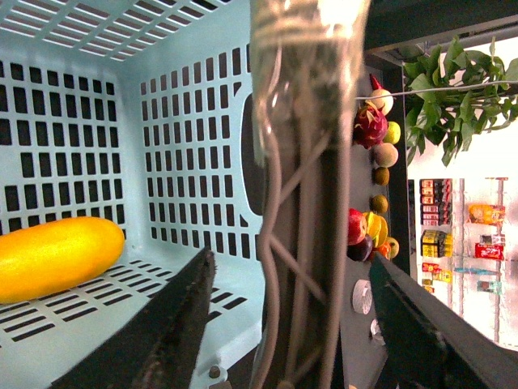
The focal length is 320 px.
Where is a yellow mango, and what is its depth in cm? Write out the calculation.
Position in the image: (53, 259)
Endpoints: (49, 222), (67, 289)
Size in the image = √((67 - 49)² + (289 - 222)²) = 69 px
Real size ≈ 5.6 cm
Distance from the camera = focal length · real size / size in the image = 320 · 5.6 / 69 = 26.0 cm
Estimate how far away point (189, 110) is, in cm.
31.6
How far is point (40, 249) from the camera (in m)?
0.239
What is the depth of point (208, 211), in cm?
32.2
